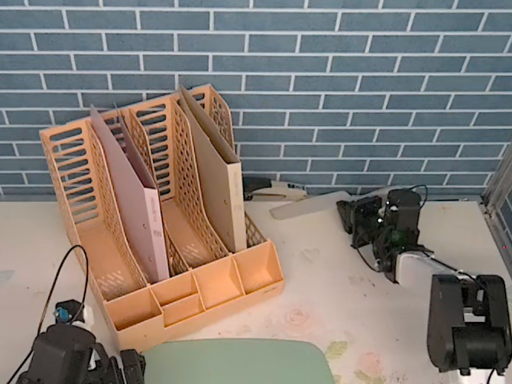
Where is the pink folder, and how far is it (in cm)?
(139, 200), 83.4 cm
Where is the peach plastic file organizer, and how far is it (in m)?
(151, 191), 0.825 m
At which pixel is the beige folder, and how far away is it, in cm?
(225, 168), 86.7 cm
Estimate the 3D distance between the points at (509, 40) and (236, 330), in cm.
70.6
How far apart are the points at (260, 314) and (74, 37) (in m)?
0.595
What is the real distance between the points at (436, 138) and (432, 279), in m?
0.495
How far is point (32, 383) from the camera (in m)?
0.613
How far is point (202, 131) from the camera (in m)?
0.908
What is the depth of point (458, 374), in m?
0.734
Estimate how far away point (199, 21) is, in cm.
95.6
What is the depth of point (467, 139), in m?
1.161
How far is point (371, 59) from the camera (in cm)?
101.5
